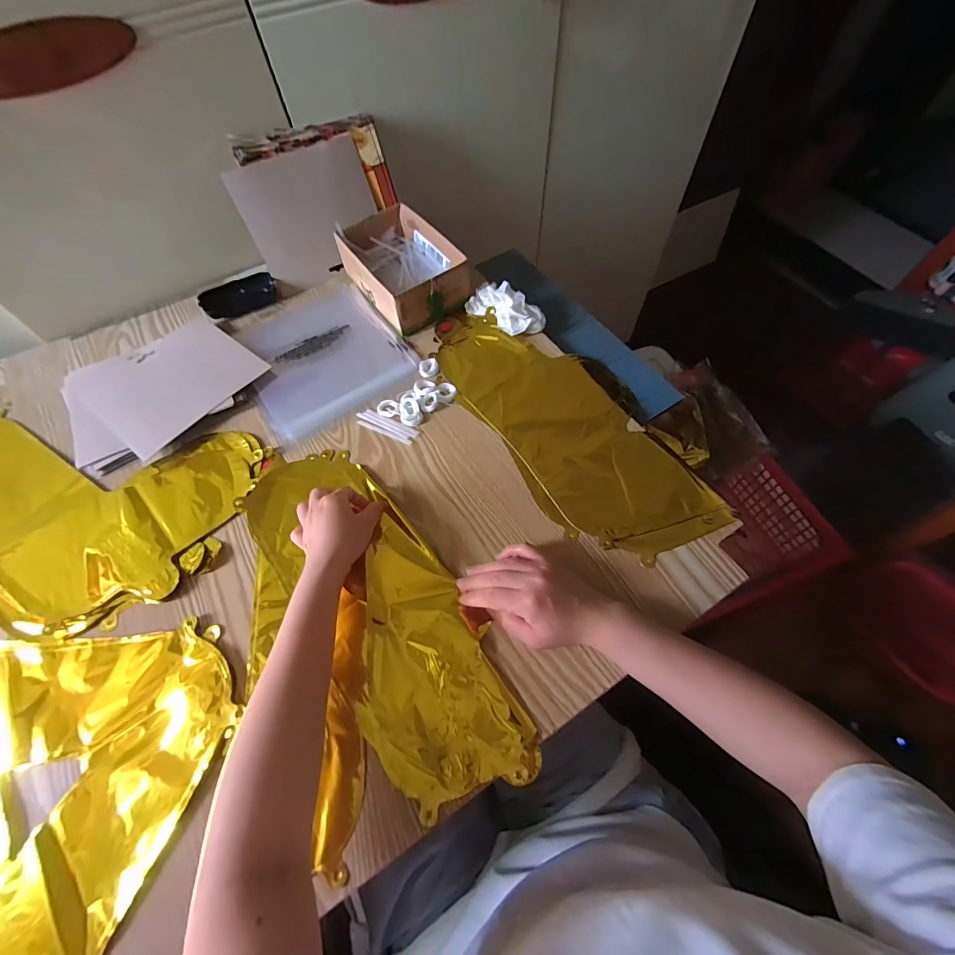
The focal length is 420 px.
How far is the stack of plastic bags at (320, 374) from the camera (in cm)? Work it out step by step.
Edge pixels: (269, 425), (412, 354)
Real size ~ 22.8 cm
Apparent size = sqrt((412 - 269)**2 + (425 - 354)**2) = 160 px
Distance = focal length * real size / apparent size = 420 * 22.8 / 160 = 59.9 cm
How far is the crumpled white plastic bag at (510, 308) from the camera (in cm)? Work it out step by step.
Edge pixels: (475, 292), (544, 326)
Real size ~ 11.1 cm
Apparent size = sqrt((544 - 475)**2 + (326 - 292)**2) = 77 px
Distance = focal length * real size / apparent size = 420 * 11.1 / 77 = 60.5 cm
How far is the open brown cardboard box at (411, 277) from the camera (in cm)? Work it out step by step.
Edge pixels: (364, 218), (442, 319)
Real size ~ 18.9 cm
Apparent size = sqrt((442 - 364)**2 + (319 - 218)**2) = 128 px
Distance = focal length * real size / apparent size = 420 * 18.9 / 128 = 62.0 cm
